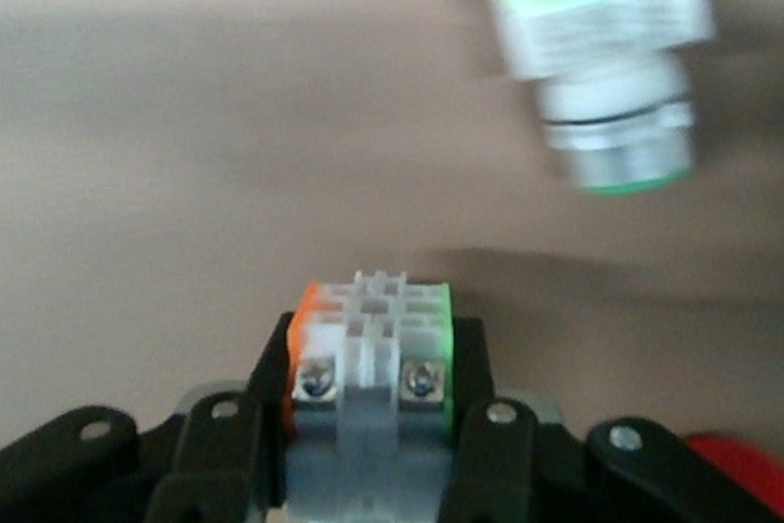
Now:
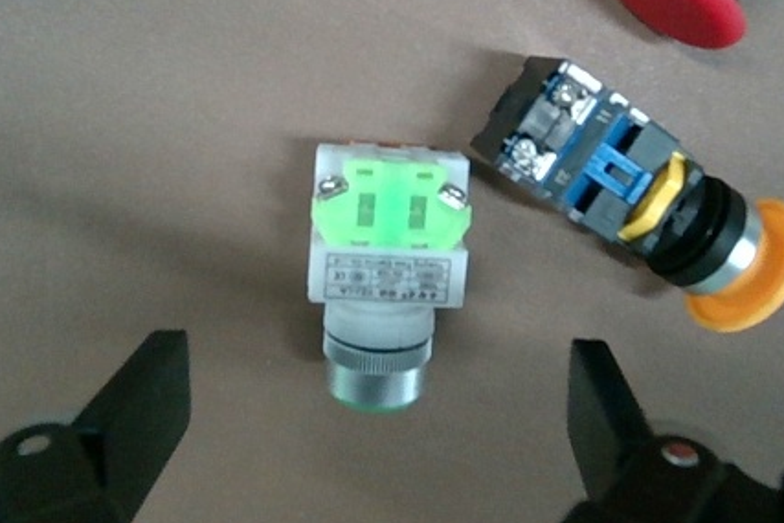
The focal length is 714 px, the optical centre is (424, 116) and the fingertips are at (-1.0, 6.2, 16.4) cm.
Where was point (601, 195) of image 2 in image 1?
out of view
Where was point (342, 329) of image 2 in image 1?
[574, 107]
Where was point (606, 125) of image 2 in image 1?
out of view
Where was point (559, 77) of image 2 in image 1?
out of view
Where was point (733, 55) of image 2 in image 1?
out of view
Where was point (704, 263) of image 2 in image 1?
out of view
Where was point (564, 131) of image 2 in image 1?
out of view
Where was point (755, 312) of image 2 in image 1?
out of view
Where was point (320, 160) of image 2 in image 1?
out of view
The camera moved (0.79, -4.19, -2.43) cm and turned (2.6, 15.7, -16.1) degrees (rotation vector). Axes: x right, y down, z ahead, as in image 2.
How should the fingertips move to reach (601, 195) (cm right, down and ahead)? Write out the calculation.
Same point in image 1: out of view, so can't triangulate
Estimated depth ~ 16.3 cm
Right of the camera = (x - centre x) * depth / focal length = (601 - 424) * 16.3 / 714 = 4.0 cm
Down from the camera = (y - centre y) * depth / focal length = (195 - 116) * 16.3 / 714 = 1.8 cm
From the fingertips = (right, down, depth) - fingertips = (4.0, 1.8, 16.3) - (-1.0, 6.2, 16.4) = (5.0, -4.4, -0.1) cm
Would the fingertips close on that exact spot? no
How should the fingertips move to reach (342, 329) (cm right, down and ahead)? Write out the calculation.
Same point in image 1: (574, 107)
Lens distortion: small
With the camera's turn undone = (574, 107) rotated by (-2.6, -15.7, 16.1) degrees = (371, 153)
Disparity in y = 153 - 329 = -176 px
Pixels from centre = 153 - 116 = 37 px
Depth = (focal length * move down - pixels from centre * move ahead) / disparity = (714 * (-4.19) - 37 * (-2.43)) / (-176) = (-2991.66 - (-89.91)) / (-176) = -2901.75 / (-176) = 16.5 cm
Right of the camera = (x - centre x) * depth / focal length = (342 - 424) * 16.5 / 714 = -1.9 cm
Down from the camera = (y - centre y) * depth / focal length = (329 - 116) * 16.5 / 714 = 4.9 cm
From the fingertips = (right, down, depth) - fingertips = (-1.9, 4.9, 16.5) - (-1.0, 6.2, 16.4) = (-0.9, -1.3, 0.1) cm
Would the fingertips close on that exact spot? maybe
